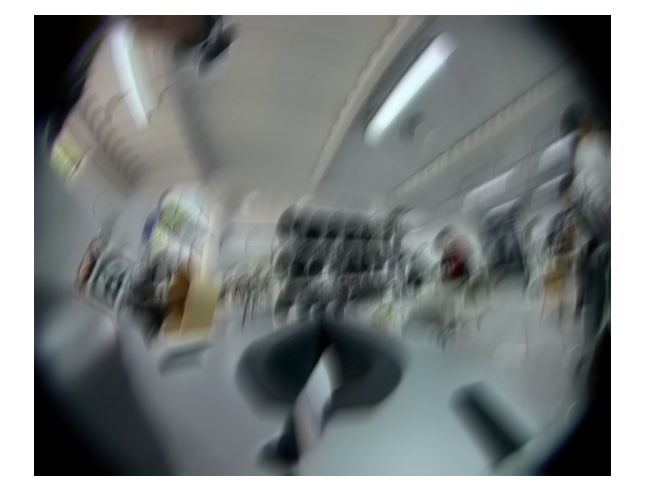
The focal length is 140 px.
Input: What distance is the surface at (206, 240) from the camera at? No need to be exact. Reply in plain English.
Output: The z-distance from the camera to the surface at (206, 240) is 5.0 m.
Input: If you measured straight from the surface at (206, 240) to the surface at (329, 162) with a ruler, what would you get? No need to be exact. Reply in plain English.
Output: The 3D distance between the surface at (206, 240) and the surface at (329, 162) comes to 6.4 m.
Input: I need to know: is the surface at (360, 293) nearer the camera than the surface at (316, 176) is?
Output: Yep
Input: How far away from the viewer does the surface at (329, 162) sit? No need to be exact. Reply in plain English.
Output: The camera sees the surface at (329, 162) at a depth of 1.8 m.
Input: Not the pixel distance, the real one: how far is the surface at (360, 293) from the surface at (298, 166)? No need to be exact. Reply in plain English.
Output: The segment joining the surface at (360, 293) and the surface at (298, 166) has a length of 2.1 m.
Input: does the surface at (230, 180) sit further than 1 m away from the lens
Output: Yep
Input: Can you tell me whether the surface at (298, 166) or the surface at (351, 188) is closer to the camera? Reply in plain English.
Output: Comparing how far the surface at (298, 166) and the surface at (351, 188) are from the camera, the nearer is the surface at (298, 166).
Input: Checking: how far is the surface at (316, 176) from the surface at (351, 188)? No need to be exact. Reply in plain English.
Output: In the real scene, the surface at (316, 176) and the surface at (351, 188) are separated by 0.9 m, point to point.
